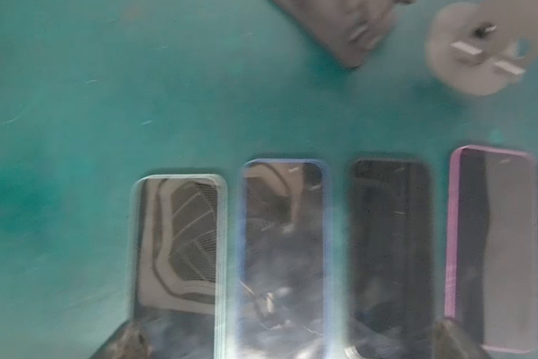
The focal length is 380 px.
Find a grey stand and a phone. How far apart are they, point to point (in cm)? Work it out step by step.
Grey stand: at (484, 43), depth: about 30.1 cm
Phone: at (283, 213), depth: about 31.7 cm
Difference in the image plane: about 20.3 cm
Depth difference = 31.7 - 30.1 = 1.6 cm
Distance = sqrt(difference in the image plane^2 + depth difference^2) = sqrt(20.3^2 + 1.6^2) = 20.4 cm
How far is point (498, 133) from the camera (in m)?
0.341
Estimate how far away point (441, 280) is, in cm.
31.4
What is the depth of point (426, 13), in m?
0.363
